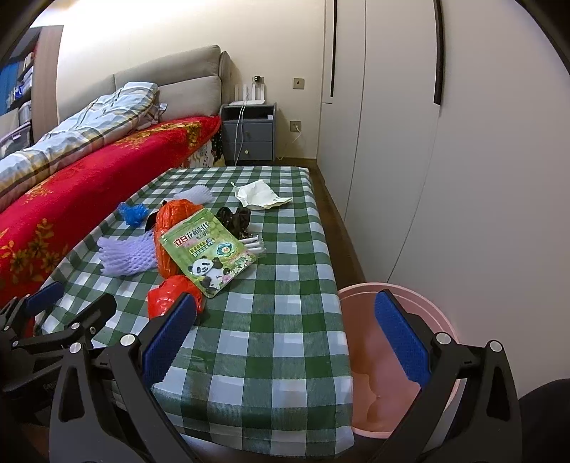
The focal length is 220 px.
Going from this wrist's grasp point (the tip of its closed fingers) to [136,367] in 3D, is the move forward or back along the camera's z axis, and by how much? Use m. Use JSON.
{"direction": "back", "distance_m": 0.080}

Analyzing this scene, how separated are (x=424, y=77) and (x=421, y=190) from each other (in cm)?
24.1

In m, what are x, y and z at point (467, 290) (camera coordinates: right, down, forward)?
(0.272, 0.085, 0.233)

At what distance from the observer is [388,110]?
464 millimetres

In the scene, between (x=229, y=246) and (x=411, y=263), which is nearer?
(x=229, y=246)

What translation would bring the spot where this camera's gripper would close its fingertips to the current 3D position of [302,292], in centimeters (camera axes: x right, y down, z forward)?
(2.3, 4.1, 15.1)

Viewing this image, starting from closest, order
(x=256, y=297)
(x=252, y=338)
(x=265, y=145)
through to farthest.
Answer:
(x=252, y=338) < (x=256, y=297) < (x=265, y=145)

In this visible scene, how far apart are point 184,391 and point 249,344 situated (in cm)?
9.1

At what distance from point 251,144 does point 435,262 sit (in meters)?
1.21

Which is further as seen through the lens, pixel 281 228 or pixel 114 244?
pixel 281 228

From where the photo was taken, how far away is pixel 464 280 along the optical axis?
24.4 centimetres

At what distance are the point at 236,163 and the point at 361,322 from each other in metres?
1.24

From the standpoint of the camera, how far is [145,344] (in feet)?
0.20

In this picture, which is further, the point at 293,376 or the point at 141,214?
the point at 141,214

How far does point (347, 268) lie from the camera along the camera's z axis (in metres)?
0.78

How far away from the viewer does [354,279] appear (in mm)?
732

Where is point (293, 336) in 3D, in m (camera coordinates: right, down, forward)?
(0.009, 0.115, 0.225)

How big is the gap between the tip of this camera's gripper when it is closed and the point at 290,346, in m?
0.12

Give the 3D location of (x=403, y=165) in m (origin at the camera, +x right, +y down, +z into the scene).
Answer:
(0.271, -0.157, 0.431)

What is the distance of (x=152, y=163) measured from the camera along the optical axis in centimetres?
58.5

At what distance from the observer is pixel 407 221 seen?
0.43m

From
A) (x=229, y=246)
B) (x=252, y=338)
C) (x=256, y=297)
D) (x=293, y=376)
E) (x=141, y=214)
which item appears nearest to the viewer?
(x=293, y=376)

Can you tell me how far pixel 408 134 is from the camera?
15.34 inches

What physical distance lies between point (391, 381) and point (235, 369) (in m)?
0.37

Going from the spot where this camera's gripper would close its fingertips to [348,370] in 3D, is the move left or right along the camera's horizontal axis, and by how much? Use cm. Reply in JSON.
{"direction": "right", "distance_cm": 6.5}

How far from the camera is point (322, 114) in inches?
53.28

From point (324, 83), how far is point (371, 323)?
5.012 feet
